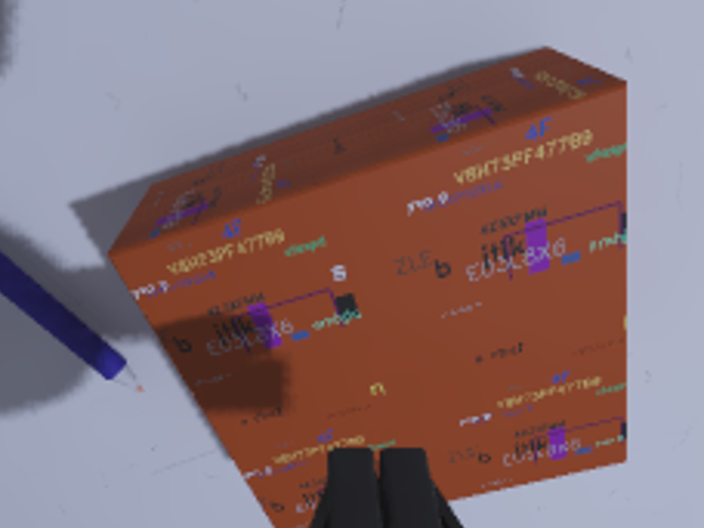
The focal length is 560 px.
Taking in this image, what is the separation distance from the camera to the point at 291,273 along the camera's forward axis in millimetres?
130

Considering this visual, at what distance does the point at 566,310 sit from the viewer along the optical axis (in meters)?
0.139

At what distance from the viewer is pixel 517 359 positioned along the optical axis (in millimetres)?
145

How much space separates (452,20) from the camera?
15.6 centimetres

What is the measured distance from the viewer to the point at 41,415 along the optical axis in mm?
201

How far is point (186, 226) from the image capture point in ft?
0.410

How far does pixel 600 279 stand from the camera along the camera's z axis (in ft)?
0.447

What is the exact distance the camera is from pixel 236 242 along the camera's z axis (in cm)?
12.6
